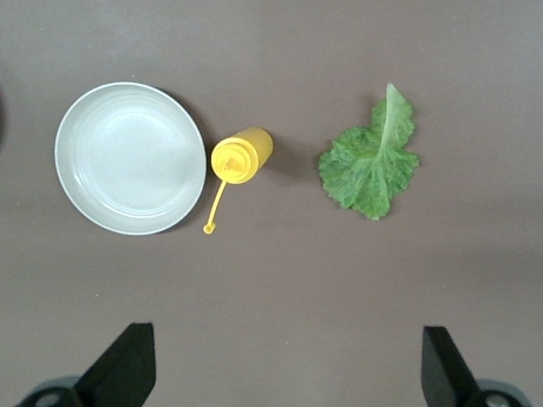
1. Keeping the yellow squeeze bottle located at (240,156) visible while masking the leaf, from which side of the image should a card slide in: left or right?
right
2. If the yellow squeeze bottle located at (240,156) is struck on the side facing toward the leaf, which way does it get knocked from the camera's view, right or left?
left
